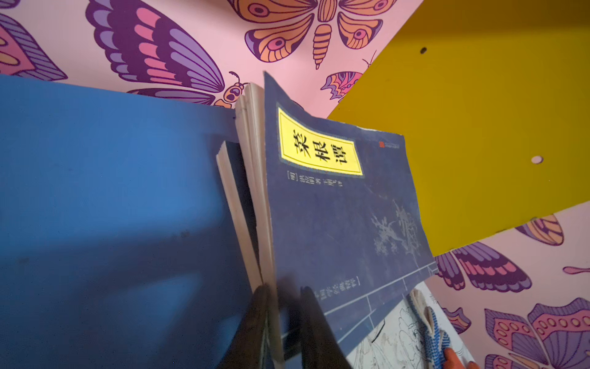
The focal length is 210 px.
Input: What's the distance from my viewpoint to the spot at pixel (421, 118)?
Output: 0.212 metres.
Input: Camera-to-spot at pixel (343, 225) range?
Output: 0.133 metres.
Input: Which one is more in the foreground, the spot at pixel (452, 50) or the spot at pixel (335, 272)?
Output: The spot at pixel (335, 272).
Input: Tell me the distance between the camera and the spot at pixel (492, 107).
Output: 0.173 metres.
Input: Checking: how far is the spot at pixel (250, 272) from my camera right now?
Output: 0.114 metres.
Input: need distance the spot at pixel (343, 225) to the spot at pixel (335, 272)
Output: 0.030 metres.
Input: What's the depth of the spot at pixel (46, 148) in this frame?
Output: 0.103 metres.
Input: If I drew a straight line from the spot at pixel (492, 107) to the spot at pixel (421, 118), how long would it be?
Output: 0.051 metres.
